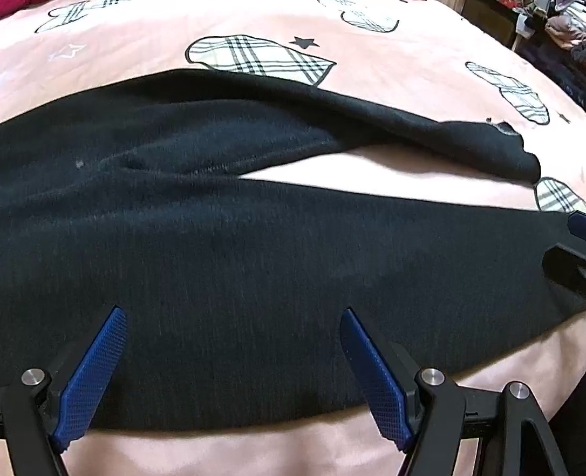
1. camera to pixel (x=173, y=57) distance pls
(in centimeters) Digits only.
39.8
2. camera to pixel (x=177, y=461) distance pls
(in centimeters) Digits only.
15.3
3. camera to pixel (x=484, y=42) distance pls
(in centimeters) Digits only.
75.3
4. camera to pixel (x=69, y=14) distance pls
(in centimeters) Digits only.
48.6
